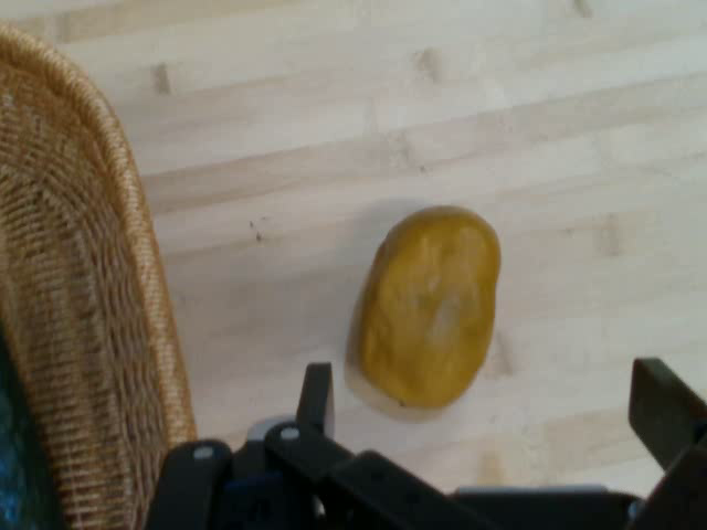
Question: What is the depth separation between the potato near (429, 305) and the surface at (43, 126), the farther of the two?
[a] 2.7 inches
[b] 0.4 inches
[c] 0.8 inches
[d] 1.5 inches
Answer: a

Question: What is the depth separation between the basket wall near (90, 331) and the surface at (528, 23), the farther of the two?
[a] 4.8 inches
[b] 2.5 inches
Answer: b

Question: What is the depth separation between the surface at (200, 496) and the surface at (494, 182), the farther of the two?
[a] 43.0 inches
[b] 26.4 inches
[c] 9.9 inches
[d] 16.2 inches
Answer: c

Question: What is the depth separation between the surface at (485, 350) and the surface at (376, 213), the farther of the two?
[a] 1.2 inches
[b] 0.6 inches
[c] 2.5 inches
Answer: c

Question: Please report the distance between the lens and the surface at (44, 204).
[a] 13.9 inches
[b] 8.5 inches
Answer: a

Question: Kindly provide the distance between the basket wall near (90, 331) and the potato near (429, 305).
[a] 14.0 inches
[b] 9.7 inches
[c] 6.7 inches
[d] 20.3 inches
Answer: c

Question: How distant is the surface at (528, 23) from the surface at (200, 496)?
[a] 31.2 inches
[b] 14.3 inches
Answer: b

